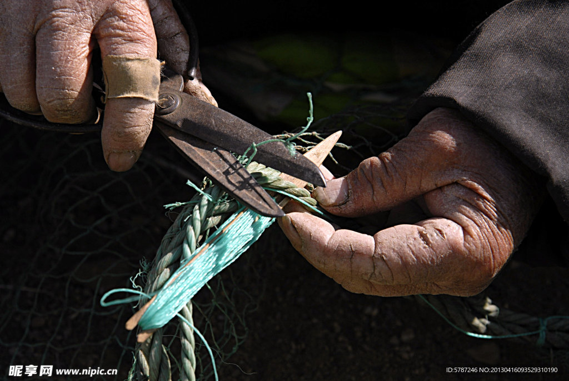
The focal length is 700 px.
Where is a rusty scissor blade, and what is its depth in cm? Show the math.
Pixel: (234, 135)
Endpoints: (161, 97), (325, 181)
Size in pixels = √((325 - 161)² + (181 - 97)²) = 184 px
Actual size ≈ 7.0 cm
Distance from the camera = focal length · actual size / size in pixels = 700 · 7.0 / 184 = 26.6 cm
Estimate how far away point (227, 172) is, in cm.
26.0
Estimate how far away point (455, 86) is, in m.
0.27
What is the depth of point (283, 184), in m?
0.27
